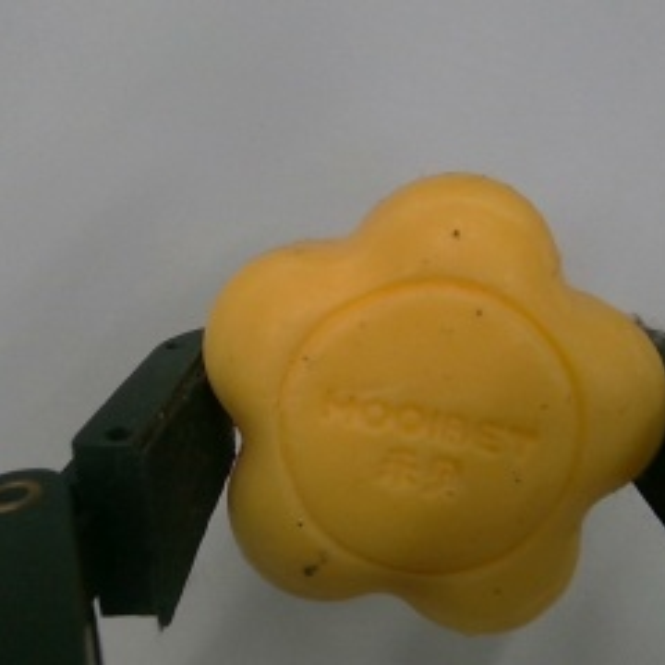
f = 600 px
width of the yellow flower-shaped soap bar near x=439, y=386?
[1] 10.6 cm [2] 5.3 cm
2
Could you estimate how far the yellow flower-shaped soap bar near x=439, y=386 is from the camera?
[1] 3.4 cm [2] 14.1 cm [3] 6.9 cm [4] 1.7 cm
3
